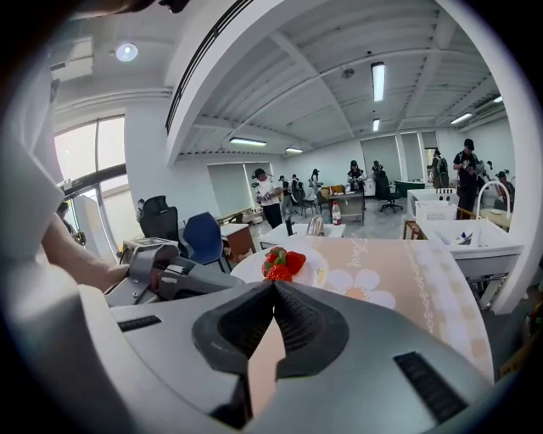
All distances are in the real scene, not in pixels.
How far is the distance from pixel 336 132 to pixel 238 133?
348.6 cm

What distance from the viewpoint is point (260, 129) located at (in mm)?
3001

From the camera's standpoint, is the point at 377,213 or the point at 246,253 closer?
the point at 246,253

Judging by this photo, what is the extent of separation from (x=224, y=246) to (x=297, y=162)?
4.489 m

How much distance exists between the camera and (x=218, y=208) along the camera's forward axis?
410.3cm

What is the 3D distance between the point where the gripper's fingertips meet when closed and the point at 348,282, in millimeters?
273

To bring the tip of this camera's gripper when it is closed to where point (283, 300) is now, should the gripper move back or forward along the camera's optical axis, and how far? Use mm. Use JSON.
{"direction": "back", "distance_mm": 19}

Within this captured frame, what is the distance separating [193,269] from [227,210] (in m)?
4.498

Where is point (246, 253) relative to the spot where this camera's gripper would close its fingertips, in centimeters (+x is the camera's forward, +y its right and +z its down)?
(186.8, -43.5, 53.2)

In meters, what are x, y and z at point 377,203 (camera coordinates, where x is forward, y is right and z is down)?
(3.790, 3.627, -0.505)

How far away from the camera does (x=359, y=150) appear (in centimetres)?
408.2

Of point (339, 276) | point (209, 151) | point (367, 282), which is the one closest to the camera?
point (367, 282)

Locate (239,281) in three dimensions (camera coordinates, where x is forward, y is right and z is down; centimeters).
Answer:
(14.8, -4.3, 8.1)

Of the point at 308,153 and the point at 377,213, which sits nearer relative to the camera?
the point at 377,213

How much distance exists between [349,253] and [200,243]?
4.803ft

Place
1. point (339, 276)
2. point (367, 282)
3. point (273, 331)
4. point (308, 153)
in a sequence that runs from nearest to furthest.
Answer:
1. point (273, 331)
2. point (367, 282)
3. point (339, 276)
4. point (308, 153)

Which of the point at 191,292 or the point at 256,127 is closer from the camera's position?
the point at 191,292

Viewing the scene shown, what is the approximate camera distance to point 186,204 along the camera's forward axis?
11.001 ft

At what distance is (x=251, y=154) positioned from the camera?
15.585 feet

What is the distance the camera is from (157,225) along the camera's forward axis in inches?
40.59

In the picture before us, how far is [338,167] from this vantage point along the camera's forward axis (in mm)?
4459

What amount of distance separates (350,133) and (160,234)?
18.601 ft

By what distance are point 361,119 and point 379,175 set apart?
185.3cm

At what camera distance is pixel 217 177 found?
4.028 metres

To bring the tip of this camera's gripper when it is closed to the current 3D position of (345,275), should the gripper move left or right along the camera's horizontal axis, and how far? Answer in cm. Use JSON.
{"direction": "right", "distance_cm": 19.4}

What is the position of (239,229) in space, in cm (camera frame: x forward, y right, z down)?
(184.9, -50.9, 17.8)

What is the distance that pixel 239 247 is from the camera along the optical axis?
1.859 meters
